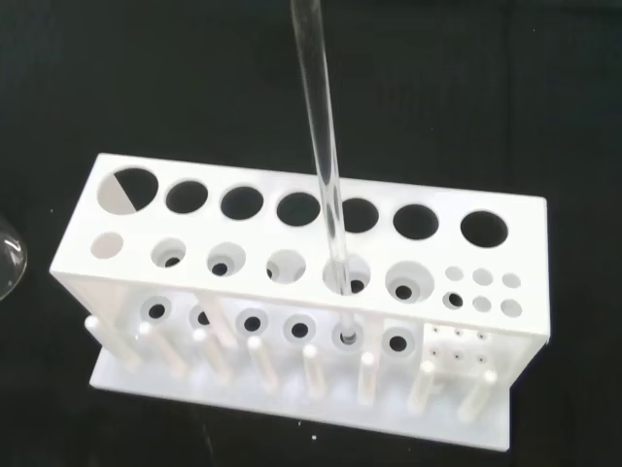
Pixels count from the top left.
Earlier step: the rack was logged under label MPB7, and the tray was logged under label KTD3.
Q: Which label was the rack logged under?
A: The rack was logged under label MPB7.
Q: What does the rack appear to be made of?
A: White plastic, it seems.
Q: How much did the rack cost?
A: Can't tell from the photo.
Q: What's the distance to point x=274, y=341 from the camera position?
A: 34.2 centimeters
Q: Of the two, the rod at x=322, y=157 and the rack at x=292, y=292, which is closest to the camera?
A: the rod
Q: What depth would a depth sensor at the camera report for point x=100, y=385?
A: 33.6 centimeters
Q: Please report the distance between the lens and point x=607, y=89.
A: 43.3 centimeters
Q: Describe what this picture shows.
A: A white rack with round holes and a row of upright pegs stands on a dark surface, with a long clear rod or tube slanting into one of its holes and part of a clear, rounded object at the left edge.
